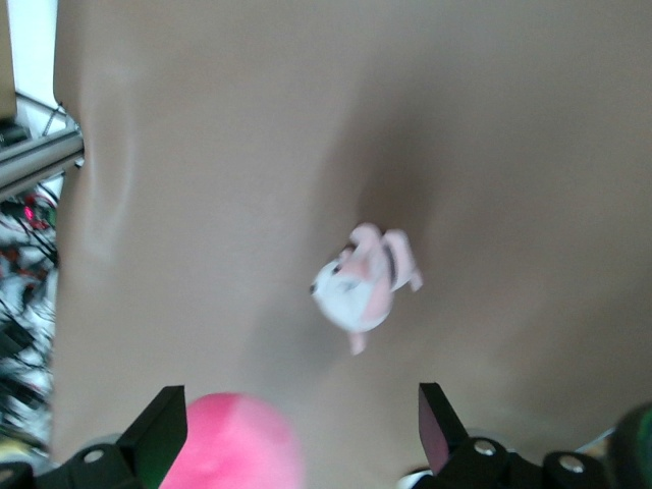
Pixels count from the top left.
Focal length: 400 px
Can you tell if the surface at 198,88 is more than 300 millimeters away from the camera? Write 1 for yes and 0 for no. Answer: 1
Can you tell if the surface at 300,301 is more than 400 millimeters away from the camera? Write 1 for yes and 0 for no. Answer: 1
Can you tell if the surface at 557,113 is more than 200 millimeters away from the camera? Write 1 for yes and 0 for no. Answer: 1
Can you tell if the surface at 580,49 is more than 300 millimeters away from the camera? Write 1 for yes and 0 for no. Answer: 1
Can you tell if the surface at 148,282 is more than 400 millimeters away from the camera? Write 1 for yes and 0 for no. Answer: 1
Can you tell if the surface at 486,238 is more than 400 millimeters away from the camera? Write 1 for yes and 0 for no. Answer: 1
